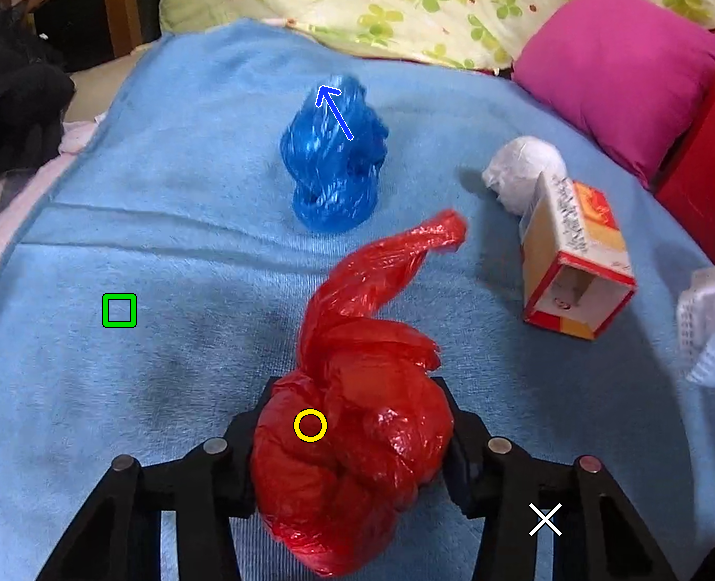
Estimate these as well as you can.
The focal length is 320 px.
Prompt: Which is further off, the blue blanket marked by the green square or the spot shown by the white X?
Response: The blue blanket marked by the green square is further.

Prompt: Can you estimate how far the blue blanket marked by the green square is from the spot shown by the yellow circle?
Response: roughly 14.2 cm

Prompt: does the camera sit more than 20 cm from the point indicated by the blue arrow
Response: nope

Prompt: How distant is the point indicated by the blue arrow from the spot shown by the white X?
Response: Estimated: 24.2 cm.

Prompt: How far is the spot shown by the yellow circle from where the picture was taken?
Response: About 7.3 cm.

